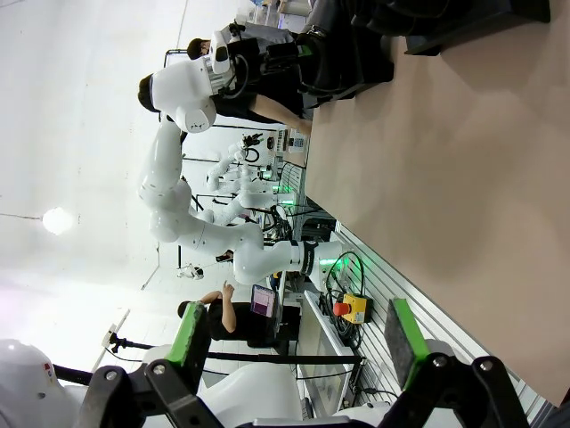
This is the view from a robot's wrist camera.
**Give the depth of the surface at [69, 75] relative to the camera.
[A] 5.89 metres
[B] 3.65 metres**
B

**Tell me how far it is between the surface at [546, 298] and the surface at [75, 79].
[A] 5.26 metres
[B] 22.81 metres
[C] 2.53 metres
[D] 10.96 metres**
A

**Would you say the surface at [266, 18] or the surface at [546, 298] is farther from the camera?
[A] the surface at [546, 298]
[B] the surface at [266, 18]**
B

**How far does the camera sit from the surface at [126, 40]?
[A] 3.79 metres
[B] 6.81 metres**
A

